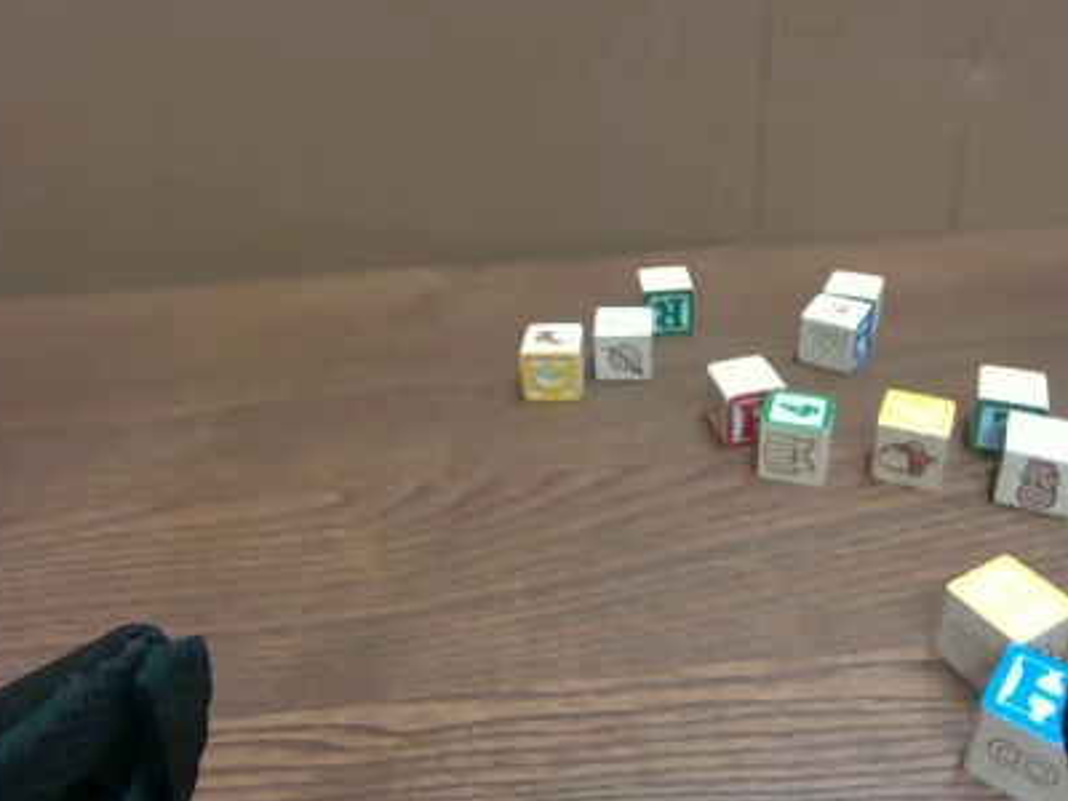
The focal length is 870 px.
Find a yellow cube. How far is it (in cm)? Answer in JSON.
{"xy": [917, 417], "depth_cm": 37.6}
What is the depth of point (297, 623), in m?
0.326
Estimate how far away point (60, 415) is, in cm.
46.2
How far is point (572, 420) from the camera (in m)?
0.439
